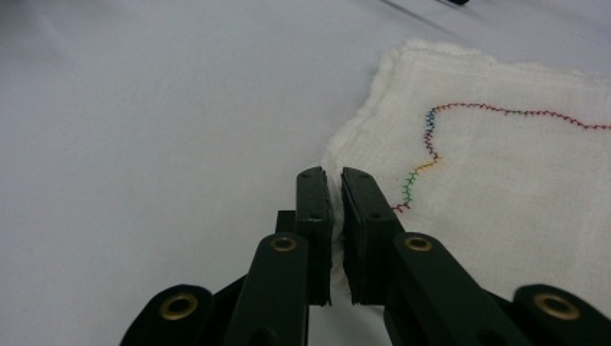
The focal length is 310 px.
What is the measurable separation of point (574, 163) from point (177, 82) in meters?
0.194

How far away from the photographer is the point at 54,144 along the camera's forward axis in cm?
17.6

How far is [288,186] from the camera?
0.147 metres

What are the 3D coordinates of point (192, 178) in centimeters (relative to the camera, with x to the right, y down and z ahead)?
(-5.6, 0.3, 15.5)

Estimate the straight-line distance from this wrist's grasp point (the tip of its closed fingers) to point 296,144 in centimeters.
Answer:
5.2

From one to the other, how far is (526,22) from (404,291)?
201 mm

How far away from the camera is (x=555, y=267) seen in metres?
0.084

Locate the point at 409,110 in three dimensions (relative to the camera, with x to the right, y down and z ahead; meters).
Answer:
(0.045, -0.027, 0.134)

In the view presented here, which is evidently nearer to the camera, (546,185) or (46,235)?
(546,185)

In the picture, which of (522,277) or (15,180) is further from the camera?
(15,180)

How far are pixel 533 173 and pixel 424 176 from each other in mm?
32

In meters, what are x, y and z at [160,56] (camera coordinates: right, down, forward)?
(-0.095, -0.076, 0.204)

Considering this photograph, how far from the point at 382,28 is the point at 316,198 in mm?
156

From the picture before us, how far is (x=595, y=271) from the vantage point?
0.083 metres

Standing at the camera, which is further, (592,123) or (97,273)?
(97,273)

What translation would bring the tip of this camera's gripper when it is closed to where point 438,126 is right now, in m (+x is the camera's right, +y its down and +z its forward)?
(0.043, -0.025, 0.010)

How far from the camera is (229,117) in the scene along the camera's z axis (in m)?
0.172

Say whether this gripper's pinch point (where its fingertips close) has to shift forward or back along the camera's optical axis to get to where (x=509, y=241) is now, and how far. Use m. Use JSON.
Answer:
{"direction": "back", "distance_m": 0.023}

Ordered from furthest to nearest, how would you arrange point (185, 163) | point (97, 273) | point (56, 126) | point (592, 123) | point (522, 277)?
point (56, 126)
point (185, 163)
point (97, 273)
point (592, 123)
point (522, 277)

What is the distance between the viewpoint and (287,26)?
20.6cm

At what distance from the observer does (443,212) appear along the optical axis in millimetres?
96

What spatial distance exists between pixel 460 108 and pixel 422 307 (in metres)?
0.096

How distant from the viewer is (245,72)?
18.8 cm

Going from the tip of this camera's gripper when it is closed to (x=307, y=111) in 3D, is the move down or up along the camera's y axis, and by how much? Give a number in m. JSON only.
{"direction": "up", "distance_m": 0.039}

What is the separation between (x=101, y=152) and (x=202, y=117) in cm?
5.7

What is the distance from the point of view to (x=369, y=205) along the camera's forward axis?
0.076 metres

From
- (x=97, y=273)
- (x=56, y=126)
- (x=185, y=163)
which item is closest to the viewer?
(x=97, y=273)
